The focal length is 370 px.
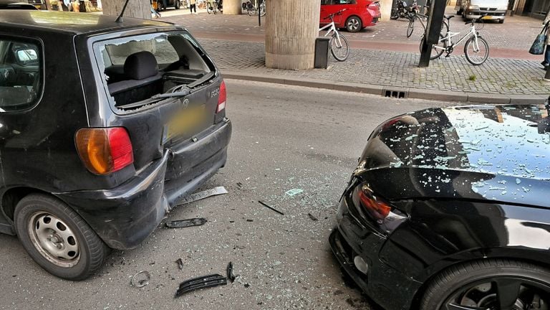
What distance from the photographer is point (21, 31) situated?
2.43 meters

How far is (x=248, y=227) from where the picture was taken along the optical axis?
3.31m

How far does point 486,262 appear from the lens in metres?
1.89

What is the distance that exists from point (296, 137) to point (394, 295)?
3479mm

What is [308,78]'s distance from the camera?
877 centimetres

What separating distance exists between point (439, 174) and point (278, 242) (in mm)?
1458

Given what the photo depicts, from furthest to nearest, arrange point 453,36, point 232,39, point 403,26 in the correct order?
point 403,26 > point 232,39 > point 453,36

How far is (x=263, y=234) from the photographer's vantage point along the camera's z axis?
321 cm

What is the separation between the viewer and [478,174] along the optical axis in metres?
2.07

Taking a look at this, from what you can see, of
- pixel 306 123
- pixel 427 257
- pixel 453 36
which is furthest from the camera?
pixel 453 36

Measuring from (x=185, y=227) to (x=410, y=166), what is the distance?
1996mm

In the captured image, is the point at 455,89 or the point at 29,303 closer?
the point at 29,303

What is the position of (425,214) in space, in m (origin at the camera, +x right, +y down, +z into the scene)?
(0.81, 0.32, 1.99)

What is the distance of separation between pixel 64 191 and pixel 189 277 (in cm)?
103

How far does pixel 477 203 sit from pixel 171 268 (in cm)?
212

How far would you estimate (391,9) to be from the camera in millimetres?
21297

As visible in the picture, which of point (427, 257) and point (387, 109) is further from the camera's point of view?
point (387, 109)

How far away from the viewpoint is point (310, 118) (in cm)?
633

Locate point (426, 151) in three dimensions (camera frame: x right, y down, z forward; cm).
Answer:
(100, -3, 245)

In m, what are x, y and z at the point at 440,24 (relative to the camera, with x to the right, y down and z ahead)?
(3.97, -3.12, 8.94)

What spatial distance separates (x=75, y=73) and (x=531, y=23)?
24367 millimetres

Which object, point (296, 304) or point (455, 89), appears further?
point (455, 89)

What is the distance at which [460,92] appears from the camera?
25.4ft
